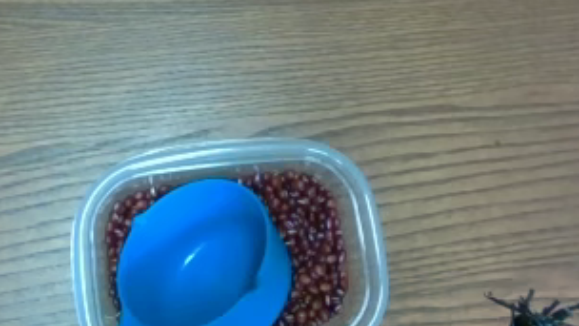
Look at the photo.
Which is closest to the camera between the spot at pixel <263, 189> and the spot at pixel <94, 277>?
Options: the spot at pixel <263, 189> | the spot at pixel <94, 277>
-> the spot at pixel <94, 277>
What's nearer the camera in this picture, the spot at pixel <202, 170> or the spot at pixel <296, 90>?
Options: the spot at pixel <202, 170> | the spot at pixel <296, 90>
-> the spot at pixel <202, 170>
I'm wondering how far the spot at pixel <94, 277> is from the spot at pixel <288, 187>.
Options: 6.7 cm | 12.0 cm
-> 12.0 cm
Give the 3D distance separating the spot at pixel <96, 117> and the spot at pixel <263, 189>.
Options: 20.0 cm | 12.1 cm
-> 12.1 cm
Could you estimate how far the spot at pixel <288, 187> is from the camera?
Options: 36.1 cm | 201.7 cm | 113.7 cm | 64.1 cm
-> 36.1 cm
How far away from the viewer does the spot at pixel <408, 75> sit?
Options: 143.5 cm | 23.8 cm | 43.3 cm | 78.8 cm
-> 43.3 cm
I want to know how far the spot at pixel <96, 117> is from the camera.
Options: 38.7 cm | 26.1 cm
-> 38.7 cm
